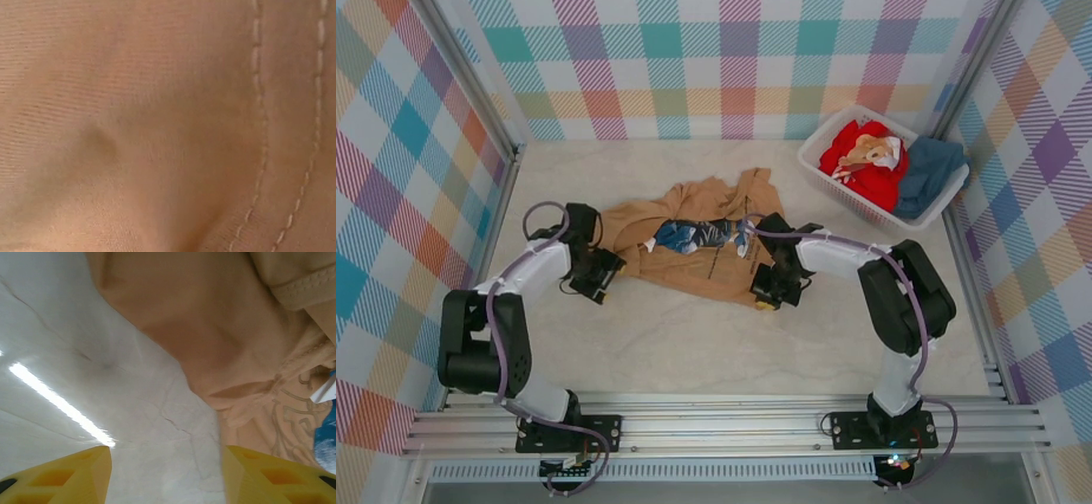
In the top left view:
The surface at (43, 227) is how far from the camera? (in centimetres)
9.4

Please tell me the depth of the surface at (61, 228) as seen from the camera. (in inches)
3.7

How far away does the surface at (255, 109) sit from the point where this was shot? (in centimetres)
6.7

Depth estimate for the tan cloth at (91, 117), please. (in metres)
0.078

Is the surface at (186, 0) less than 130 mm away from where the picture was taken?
Yes

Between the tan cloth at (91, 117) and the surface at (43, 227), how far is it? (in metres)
0.030

